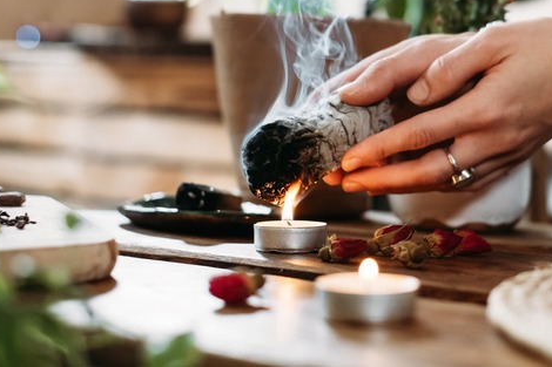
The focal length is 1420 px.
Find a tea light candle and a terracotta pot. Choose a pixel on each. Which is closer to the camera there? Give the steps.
Tea light candle: pixel (367, 294), depth ≈ 55.4 cm
Terracotta pot: pixel (266, 82), depth ≈ 85.1 cm
Depths: 55.4 < 85.1
Answer: tea light candle
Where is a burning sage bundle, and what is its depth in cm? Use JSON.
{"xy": [307, 144], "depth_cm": 70.3}
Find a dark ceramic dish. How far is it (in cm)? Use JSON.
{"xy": [195, 218], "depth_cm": 76.8}
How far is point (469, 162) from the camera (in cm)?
74.5
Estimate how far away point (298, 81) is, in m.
0.853
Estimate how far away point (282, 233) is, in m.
0.704
